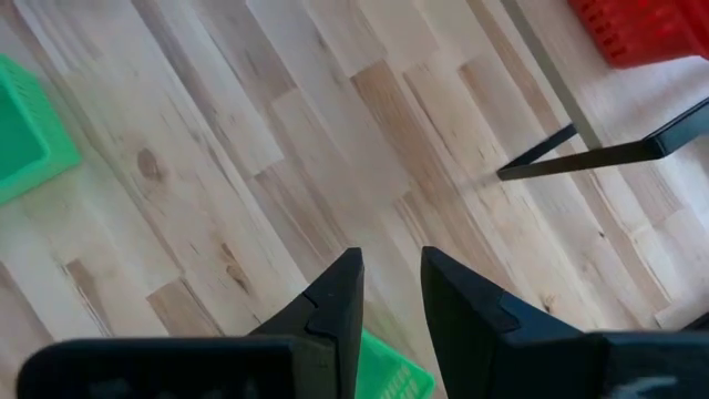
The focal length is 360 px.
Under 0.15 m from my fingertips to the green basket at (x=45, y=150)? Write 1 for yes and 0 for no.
0

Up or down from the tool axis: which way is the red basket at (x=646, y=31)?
up

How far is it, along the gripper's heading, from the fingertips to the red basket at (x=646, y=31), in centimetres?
7.9 cm

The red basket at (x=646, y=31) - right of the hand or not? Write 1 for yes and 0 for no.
1

